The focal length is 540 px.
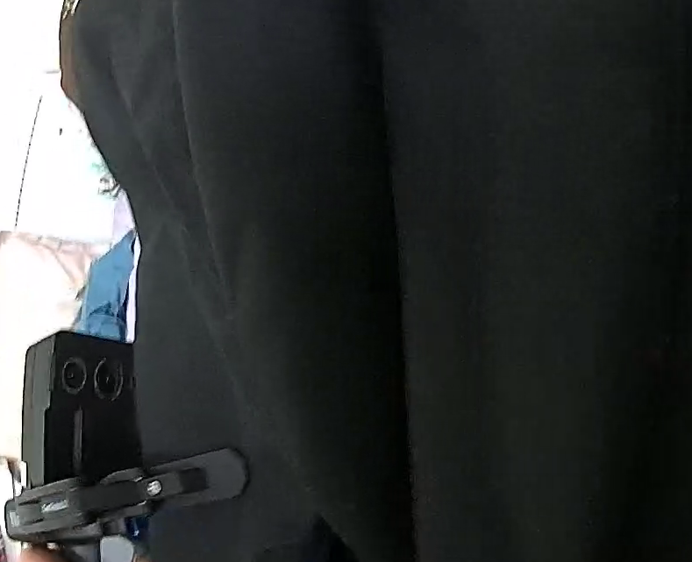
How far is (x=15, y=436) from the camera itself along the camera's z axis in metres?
1.217

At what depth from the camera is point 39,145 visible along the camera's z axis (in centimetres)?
131.8

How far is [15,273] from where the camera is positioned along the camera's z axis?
1.230 meters

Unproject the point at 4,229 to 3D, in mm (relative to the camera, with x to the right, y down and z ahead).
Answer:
(-946, -184, 1270)

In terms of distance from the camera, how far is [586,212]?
0.066 m

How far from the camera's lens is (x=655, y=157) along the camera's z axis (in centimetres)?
6.4

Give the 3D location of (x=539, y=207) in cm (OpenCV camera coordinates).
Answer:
(2.5, -1.0, 6.8)

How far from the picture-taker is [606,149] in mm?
65

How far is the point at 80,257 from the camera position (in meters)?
1.255

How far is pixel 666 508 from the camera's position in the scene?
64 millimetres

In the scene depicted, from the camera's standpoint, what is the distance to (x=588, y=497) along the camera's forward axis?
2.50 inches

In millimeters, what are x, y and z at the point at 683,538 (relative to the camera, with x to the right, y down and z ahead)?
(50, 38, 62)
